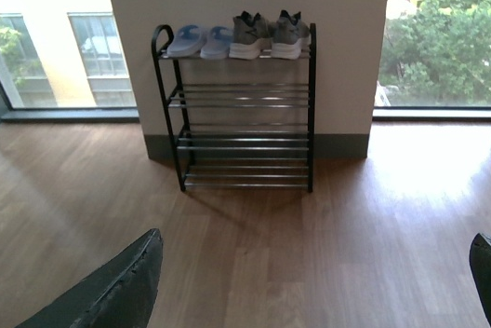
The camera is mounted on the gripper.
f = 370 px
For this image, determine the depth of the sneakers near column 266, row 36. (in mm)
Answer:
Its depth is about 1165 millimetres.
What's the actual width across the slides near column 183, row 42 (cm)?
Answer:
About 10.1 centimetres across.
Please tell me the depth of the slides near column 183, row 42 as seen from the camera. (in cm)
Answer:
That's 116.9 centimetres.
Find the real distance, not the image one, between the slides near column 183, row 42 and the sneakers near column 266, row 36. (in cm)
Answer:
Roughly 26.3 centimetres in a straight line.
